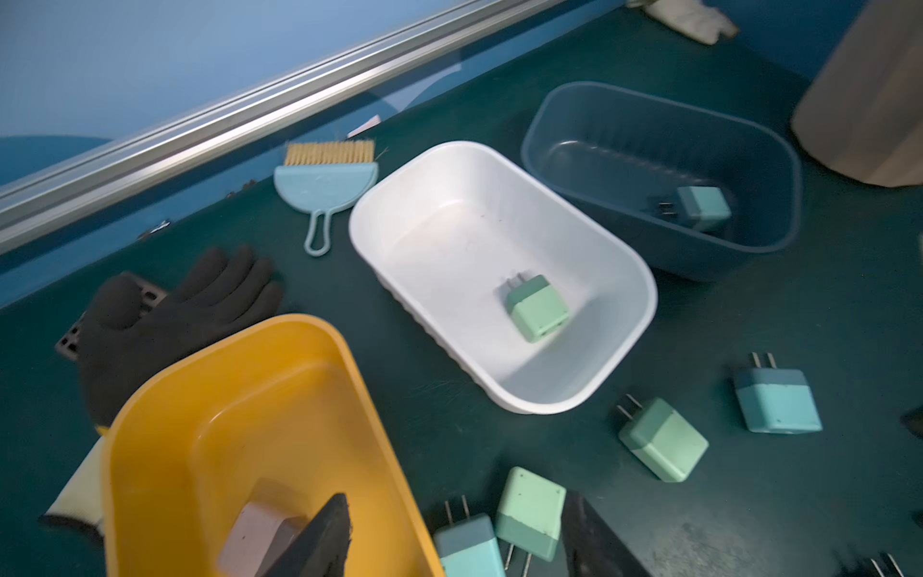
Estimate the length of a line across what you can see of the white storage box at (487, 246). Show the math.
Physical size ~ 24.2 cm
Edges: (407, 163), (609, 373)
Size in pixels = sqrt((609 - 407)**2 + (373 - 163)**2) = 291 px
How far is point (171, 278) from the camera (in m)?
0.33
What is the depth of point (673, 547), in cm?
23.0
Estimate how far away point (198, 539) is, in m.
0.23
